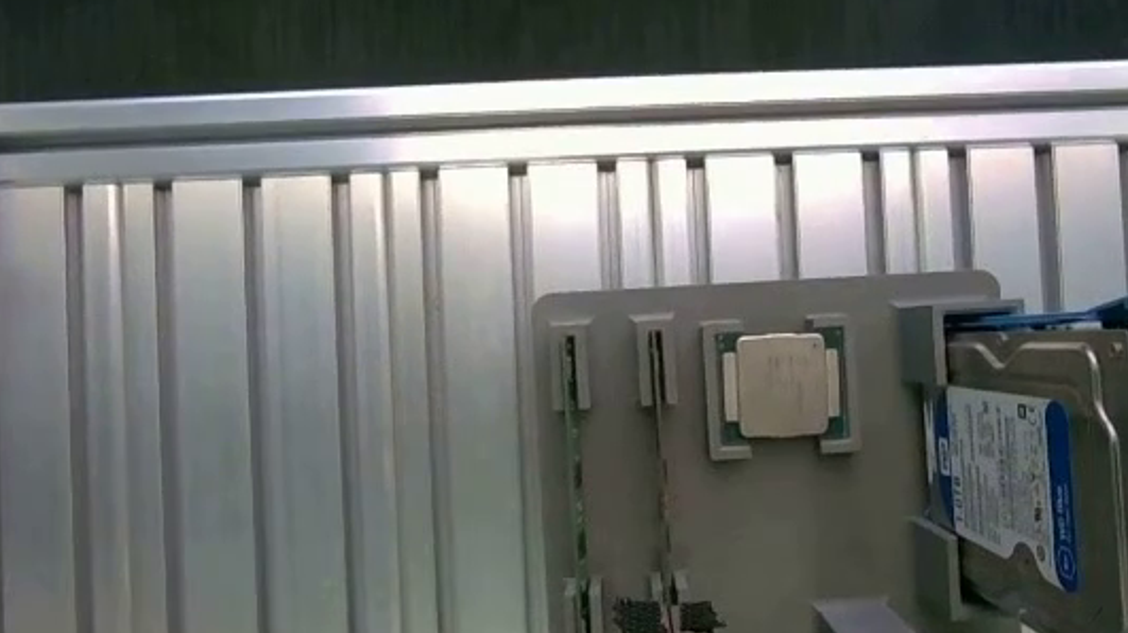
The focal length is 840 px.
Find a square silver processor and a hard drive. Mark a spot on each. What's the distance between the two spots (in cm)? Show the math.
Square silver processor: pixel (780, 400), depth ~ 35.3 cm
Hard drive: pixel (1078, 523), depth ~ 24.8 cm
Difference across the image ~ 7.4 cm
Depth difference = 35.3 - 24.8 = 10.5 cm
Straight-line distance = sqrt(difference across the image**2 + depth difference**2) = sqrt(7.4**2 + 10.5**2) = 12.8 cm
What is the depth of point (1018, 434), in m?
0.281
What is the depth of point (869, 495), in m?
0.366
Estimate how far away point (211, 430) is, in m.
0.368
